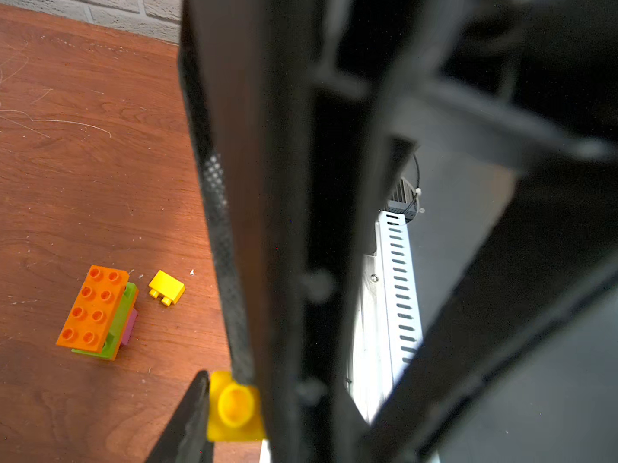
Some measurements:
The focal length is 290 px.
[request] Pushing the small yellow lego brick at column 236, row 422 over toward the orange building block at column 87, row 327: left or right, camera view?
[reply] left
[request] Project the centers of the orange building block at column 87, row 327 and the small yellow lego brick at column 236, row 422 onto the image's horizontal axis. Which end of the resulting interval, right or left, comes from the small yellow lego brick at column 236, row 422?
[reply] right
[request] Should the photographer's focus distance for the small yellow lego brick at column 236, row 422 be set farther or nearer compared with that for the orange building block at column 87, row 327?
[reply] nearer
